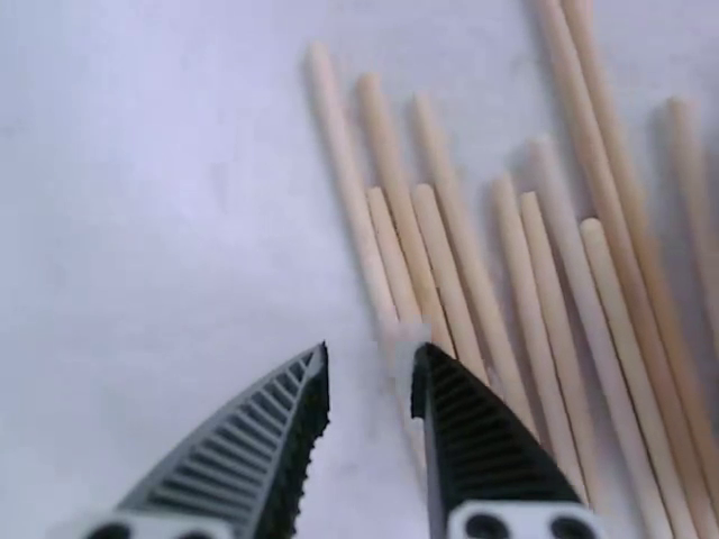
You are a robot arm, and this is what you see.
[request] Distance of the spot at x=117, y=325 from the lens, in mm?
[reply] 142 mm.
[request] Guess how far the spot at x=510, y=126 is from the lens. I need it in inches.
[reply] 5.0 in.
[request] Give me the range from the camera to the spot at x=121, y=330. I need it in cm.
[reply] It's roughly 14.2 cm from the lens.
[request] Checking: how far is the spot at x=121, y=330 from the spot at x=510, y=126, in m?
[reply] They're about 0.118 m apart.
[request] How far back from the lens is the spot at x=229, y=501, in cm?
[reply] The camera is 8.1 cm from the spot at x=229, y=501.
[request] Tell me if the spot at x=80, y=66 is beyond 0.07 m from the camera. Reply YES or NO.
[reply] YES
